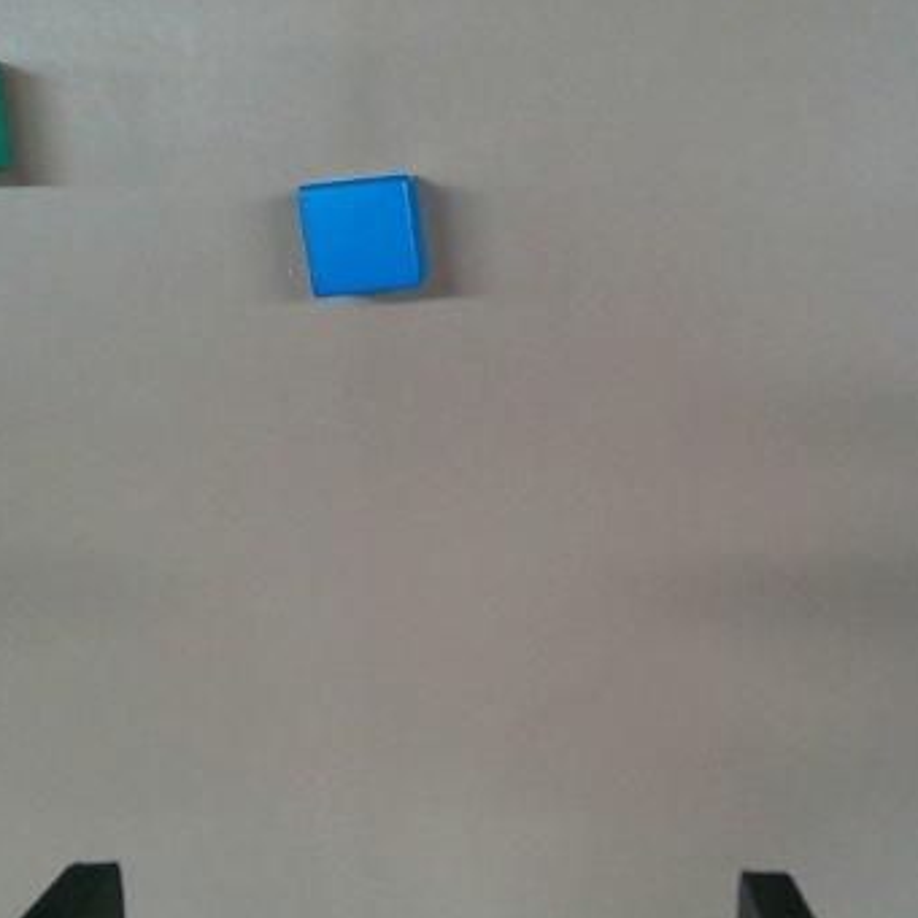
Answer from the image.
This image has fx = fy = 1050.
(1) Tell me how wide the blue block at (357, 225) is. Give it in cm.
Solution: Somewhere near 5.2 centimeters.
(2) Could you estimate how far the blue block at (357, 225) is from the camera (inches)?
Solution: Around 18.4 inches.
